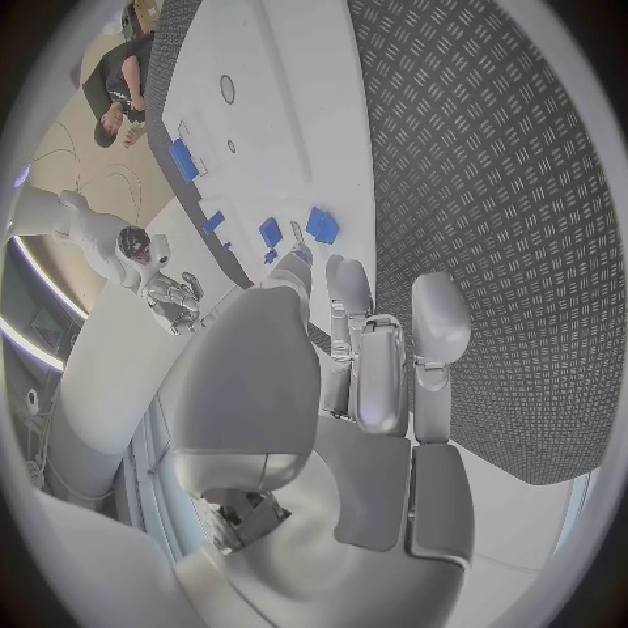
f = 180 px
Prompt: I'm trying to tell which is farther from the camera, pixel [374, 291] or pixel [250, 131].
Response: Pixel [374, 291]

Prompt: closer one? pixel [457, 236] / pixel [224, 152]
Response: Pixel [457, 236]

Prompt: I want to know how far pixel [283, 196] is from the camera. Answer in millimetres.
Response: About 153 mm

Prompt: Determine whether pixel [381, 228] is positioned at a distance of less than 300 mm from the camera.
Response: Yes

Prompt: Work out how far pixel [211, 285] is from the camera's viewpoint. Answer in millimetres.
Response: About 1473 mm

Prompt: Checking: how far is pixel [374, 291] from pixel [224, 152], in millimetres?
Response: About 210 mm

